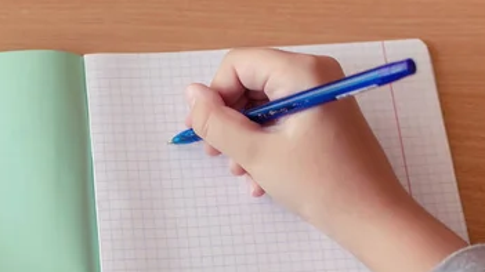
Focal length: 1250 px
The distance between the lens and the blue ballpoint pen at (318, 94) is 563 mm.
